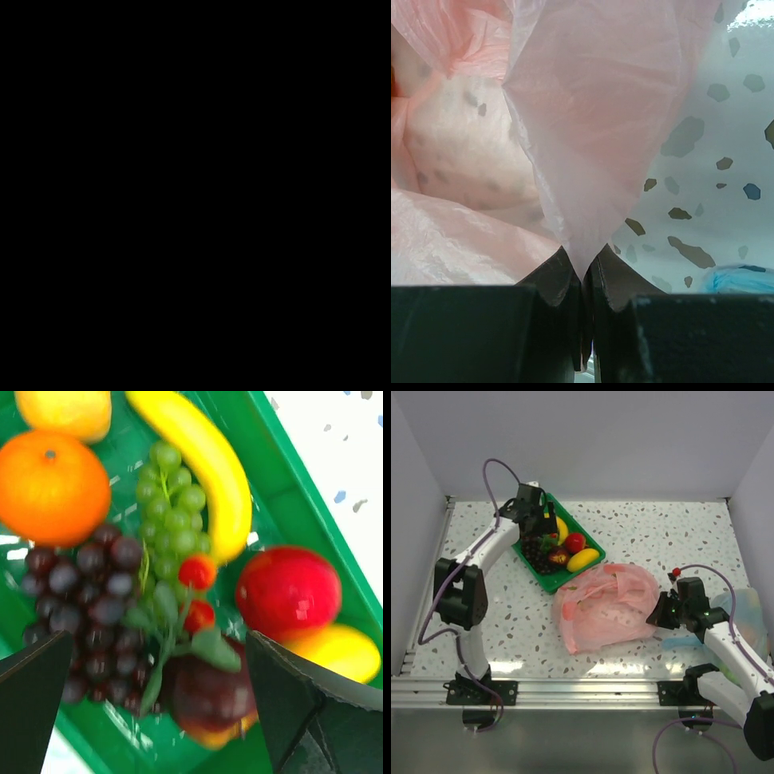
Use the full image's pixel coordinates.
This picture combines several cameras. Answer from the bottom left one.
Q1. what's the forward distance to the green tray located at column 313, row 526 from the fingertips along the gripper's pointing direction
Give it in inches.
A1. 4.2 inches

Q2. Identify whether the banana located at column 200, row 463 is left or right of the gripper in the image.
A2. right

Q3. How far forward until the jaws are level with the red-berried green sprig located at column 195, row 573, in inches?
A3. 2.3 inches

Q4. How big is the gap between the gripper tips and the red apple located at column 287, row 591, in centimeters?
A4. 11.0 centimeters

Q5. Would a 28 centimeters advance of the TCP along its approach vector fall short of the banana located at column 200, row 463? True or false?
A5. false

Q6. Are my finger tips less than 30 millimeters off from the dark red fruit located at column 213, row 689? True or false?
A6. false

